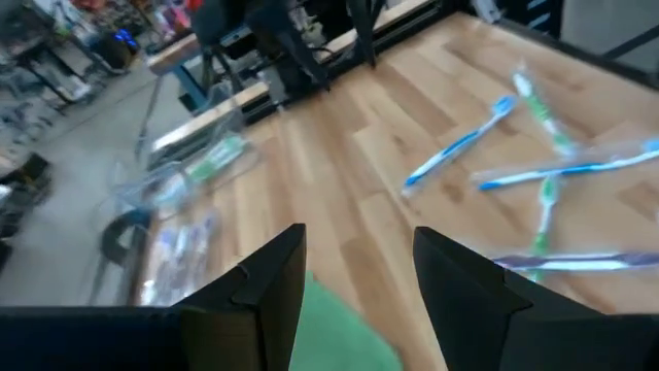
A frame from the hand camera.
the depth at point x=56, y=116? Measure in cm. 508.5
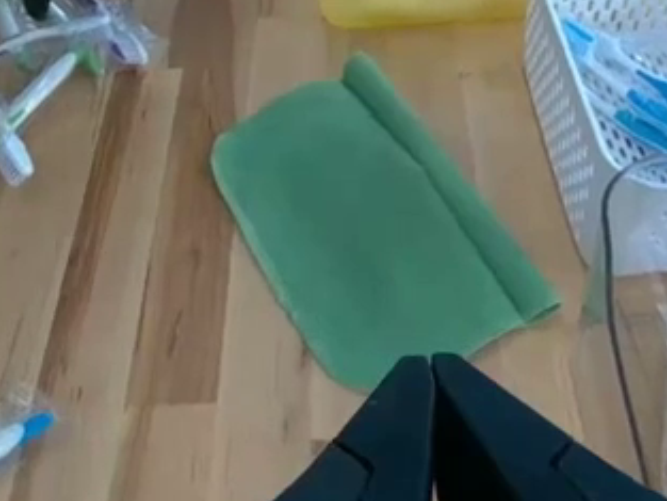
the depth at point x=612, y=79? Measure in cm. 39.0
